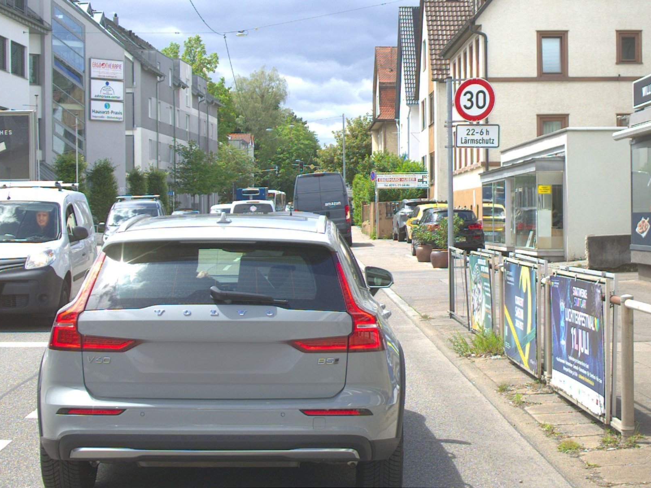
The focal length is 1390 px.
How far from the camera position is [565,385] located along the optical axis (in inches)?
420

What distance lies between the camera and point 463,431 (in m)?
9.77

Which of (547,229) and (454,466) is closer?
(454,466)

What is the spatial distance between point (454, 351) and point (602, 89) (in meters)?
34.4

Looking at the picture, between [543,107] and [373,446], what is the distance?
140ft

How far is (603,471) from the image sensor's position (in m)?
7.97

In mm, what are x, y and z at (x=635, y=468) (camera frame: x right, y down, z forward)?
(1797, 1292, 8093)

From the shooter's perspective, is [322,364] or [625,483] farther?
[625,483]

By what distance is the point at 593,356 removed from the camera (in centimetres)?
965

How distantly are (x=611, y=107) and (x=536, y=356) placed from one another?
122 feet

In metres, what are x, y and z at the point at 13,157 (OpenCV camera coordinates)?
(-12.16, -3.37, 54.34)

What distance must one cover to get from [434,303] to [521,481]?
1391 centimetres

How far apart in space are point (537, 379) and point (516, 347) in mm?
1332

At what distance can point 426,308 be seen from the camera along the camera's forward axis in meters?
20.9

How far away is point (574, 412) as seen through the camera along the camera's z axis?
10.1m

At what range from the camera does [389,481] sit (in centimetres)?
683

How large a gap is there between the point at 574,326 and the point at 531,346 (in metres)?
1.83

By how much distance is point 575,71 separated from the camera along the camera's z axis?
47.8 metres

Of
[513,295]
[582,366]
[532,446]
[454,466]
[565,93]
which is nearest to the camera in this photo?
[454,466]

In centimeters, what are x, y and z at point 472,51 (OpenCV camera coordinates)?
(573, -741, 5402)

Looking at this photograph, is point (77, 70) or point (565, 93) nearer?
point (565, 93)

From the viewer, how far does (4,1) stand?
60.8 meters

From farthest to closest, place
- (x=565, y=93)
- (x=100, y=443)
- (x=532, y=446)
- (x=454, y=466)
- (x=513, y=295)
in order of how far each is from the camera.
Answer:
(x=565, y=93) → (x=513, y=295) → (x=532, y=446) → (x=454, y=466) → (x=100, y=443)
